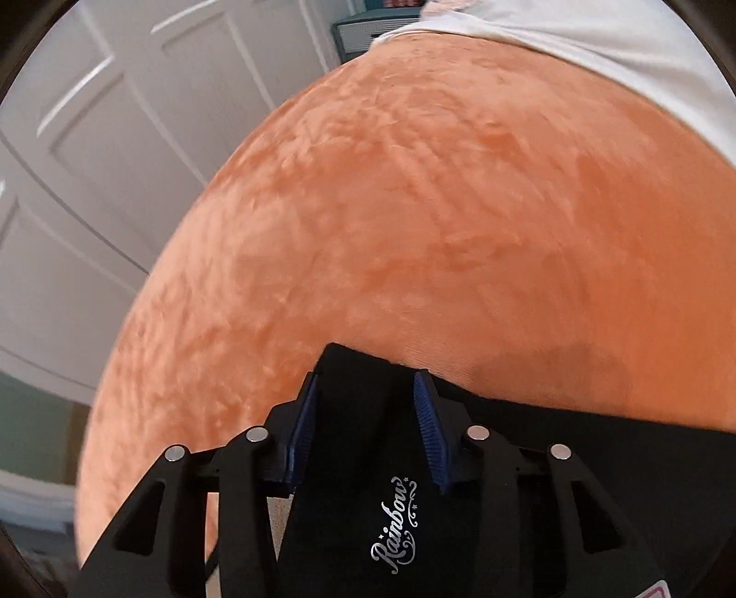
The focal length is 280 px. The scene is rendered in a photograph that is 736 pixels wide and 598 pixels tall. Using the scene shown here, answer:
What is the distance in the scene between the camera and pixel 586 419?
0.090 metres

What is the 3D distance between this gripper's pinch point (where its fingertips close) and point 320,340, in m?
0.031

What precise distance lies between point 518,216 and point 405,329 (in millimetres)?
97

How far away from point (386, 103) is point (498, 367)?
256 millimetres

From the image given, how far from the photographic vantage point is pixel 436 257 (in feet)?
0.474

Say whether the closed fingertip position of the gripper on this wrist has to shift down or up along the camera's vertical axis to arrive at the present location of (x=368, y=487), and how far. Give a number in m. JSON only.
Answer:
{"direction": "down", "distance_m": 0.037}

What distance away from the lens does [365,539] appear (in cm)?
8.3

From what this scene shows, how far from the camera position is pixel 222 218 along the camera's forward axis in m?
0.195

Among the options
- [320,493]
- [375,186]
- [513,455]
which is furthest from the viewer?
[375,186]

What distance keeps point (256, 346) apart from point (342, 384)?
0.055 meters

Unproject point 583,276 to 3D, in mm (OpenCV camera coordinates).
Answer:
(117, -17, 123)

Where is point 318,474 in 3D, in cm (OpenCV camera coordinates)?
(-2.0, 6.7, 10.1)

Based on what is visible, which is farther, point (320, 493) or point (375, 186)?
point (375, 186)

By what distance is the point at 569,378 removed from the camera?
0.105 m

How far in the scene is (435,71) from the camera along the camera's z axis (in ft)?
0.837

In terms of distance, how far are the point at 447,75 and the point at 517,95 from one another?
0.297 ft

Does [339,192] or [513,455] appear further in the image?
[339,192]

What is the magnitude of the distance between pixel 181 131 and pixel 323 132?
0.707 meters

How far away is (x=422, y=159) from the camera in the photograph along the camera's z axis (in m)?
0.179

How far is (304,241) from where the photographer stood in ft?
0.542

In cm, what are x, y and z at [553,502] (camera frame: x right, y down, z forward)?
(4.6, 4.9, 4.8)

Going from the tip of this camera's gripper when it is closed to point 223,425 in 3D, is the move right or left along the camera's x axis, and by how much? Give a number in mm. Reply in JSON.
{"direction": "left", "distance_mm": 76}

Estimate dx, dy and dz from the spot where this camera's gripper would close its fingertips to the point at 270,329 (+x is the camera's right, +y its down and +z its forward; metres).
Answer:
(-0.052, -0.024, 0.014)

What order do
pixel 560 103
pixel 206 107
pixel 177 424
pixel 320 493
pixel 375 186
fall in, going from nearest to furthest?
pixel 320 493
pixel 177 424
pixel 375 186
pixel 560 103
pixel 206 107

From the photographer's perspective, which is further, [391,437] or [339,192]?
[339,192]

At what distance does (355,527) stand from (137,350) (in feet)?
0.627

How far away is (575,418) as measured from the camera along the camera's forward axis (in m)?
0.092
